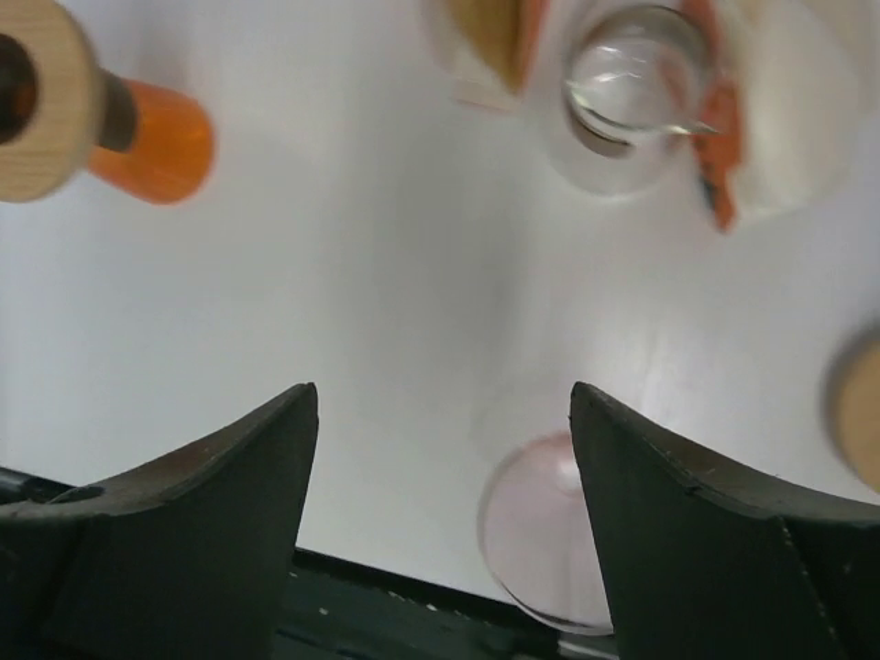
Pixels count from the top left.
gap fingertips the cone located at (550,528): 12 in.
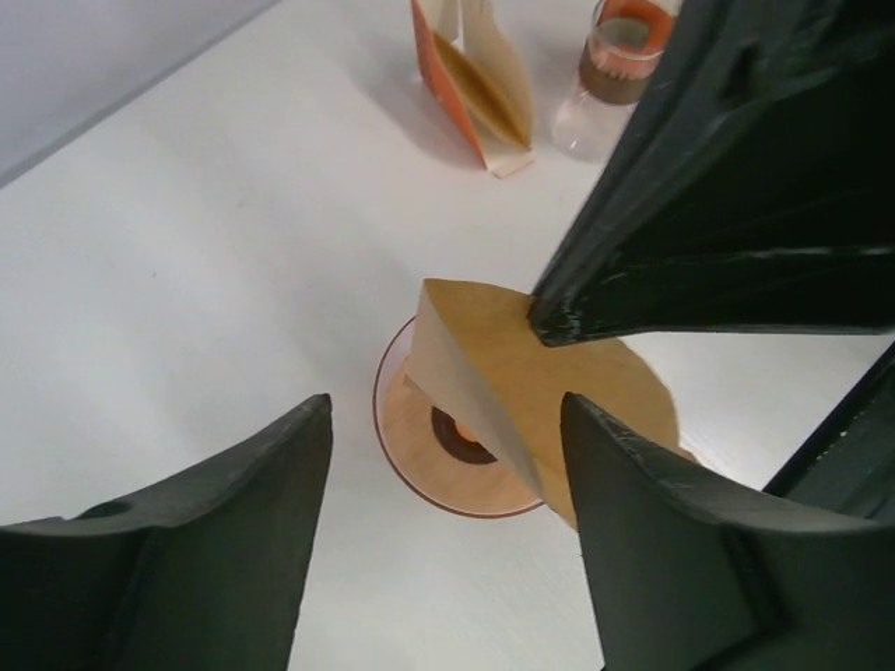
gap fingertips the dripper located at (407,453): 8 in.
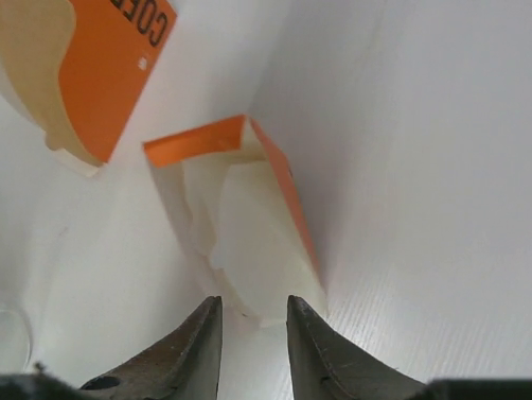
gap fingertips the filter box located at (242,207): 3 in.
